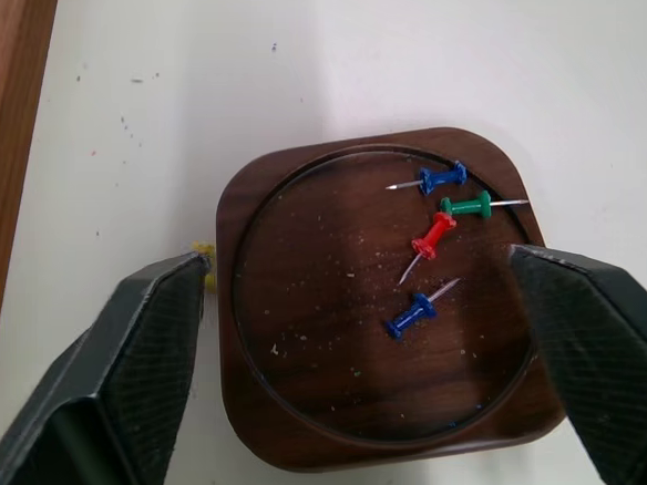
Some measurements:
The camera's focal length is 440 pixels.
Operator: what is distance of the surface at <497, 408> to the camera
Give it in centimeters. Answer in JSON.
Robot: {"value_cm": 11}
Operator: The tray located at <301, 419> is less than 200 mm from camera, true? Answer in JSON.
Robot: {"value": true}
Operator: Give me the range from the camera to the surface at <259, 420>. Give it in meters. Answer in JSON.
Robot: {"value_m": 0.12}
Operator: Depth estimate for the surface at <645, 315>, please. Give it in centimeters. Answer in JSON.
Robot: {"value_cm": 7}
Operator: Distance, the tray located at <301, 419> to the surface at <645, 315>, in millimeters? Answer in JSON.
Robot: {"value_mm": 82}
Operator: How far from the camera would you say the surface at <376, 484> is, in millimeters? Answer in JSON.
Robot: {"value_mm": 119}
